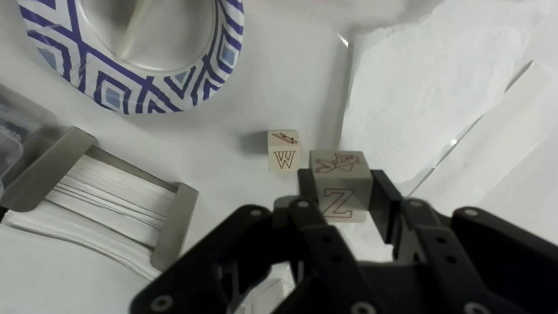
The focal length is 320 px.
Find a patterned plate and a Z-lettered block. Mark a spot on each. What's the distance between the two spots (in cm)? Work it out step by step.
Patterned plate: at (128, 92), depth: about 26.2 cm
Z-lettered block: at (340, 168), depth: about 16.3 cm
Offset in the image plane: about 16.6 cm
Depth offset = 26.2 - 16.3 = 9.9 cm
Straight-line distance = sqrt(offset in the image plane^2 + depth offset^2) = sqrt(16.6^2 + 9.9^2) = 19.3 cm
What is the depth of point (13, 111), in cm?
27.4
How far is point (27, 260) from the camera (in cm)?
23.9
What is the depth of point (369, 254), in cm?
43.3
